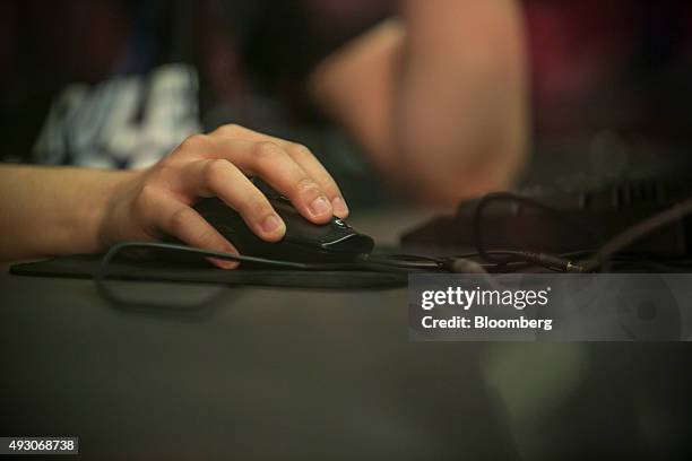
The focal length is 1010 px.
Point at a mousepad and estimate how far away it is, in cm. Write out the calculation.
Location: (206, 275)
Endpoints: (13, 268), (406, 281)
Size in the image = sqrt((406 - 13)^2 + (281 - 268)^2) = 393 px
Actual size: about 24.2 cm
Depth = focal length * actual size / size in the image = 1010 * 24.2 / 393 = 62.2 cm
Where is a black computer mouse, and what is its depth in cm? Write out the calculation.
Location: (294, 237)
Endpoints: (195, 208), (371, 251)
Size in the image = sqrt((371 - 195)^2 + (251 - 208)^2) = 181 px
Actual size: about 11.2 cm
Depth = focal length * actual size / size in the image = 1010 * 11.2 / 181 = 62.5 cm
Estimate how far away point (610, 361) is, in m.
0.553
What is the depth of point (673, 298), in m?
0.607
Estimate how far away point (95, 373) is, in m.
0.539
